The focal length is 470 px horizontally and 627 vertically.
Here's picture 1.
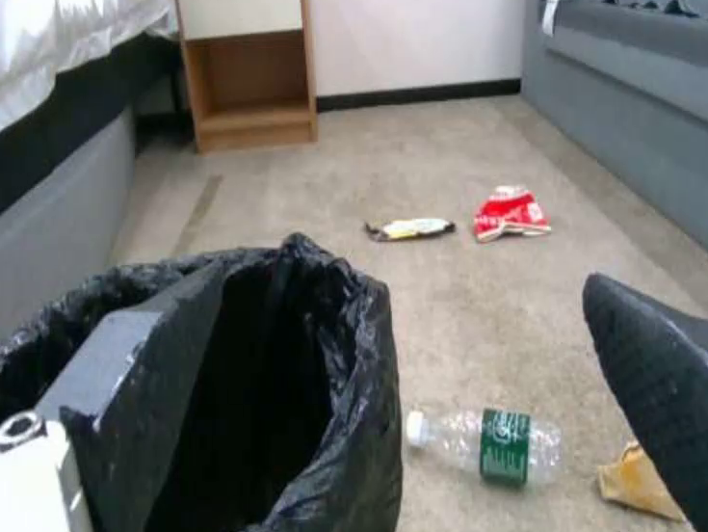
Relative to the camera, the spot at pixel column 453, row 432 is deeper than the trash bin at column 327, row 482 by 36.3 centimetres.
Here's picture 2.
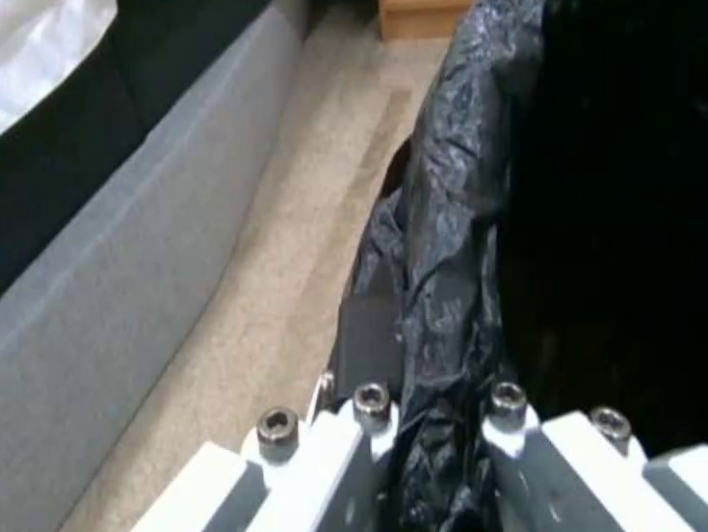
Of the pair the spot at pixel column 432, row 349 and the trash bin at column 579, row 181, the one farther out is the trash bin at column 579, row 181.
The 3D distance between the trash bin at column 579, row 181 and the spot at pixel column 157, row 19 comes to 54.1 centimetres.
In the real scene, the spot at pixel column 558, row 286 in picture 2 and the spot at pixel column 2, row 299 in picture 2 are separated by 46.0 centimetres, point to point.
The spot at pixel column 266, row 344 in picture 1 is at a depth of 39.7 centimetres.
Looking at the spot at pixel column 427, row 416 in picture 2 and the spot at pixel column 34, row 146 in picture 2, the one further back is the spot at pixel column 34, row 146 in picture 2.
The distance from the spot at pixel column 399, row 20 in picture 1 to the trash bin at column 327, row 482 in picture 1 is 178.2 centimetres.
